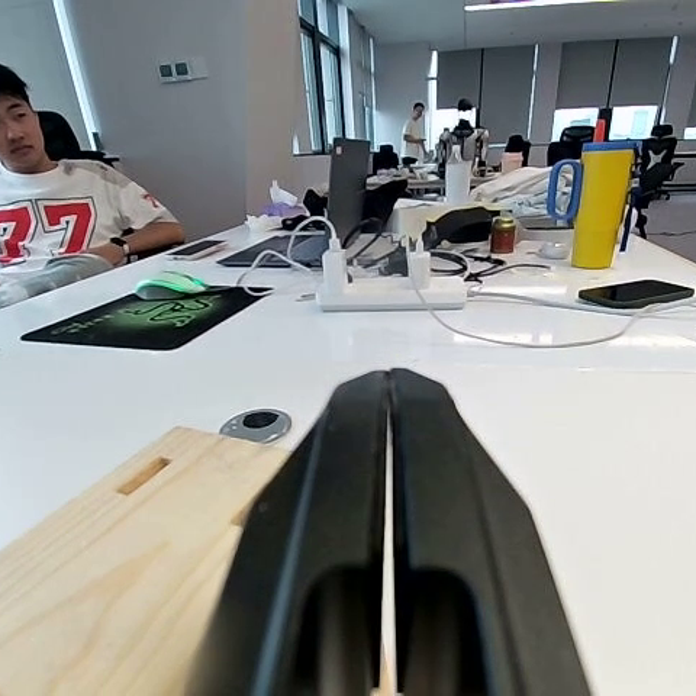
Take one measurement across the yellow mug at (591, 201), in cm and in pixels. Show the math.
True span ≈ 12.3 cm
Opposite edges: (549, 194), (624, 207)
Span in pixels = √((624 − 549)² + (207 − 194)²) = 76 px
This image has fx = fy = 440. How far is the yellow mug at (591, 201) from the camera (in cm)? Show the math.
Depth = focal length × true span / span in pixels = 440 × 12.3 / 76 = 71.2 cm
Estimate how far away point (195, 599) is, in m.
0.195
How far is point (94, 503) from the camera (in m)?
0.252
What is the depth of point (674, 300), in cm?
60.7
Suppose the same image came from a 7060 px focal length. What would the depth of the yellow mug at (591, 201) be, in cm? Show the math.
Depth = focal length × true span / span in pixels = 7060 × 12.3 / 76 = 1142.6 cm
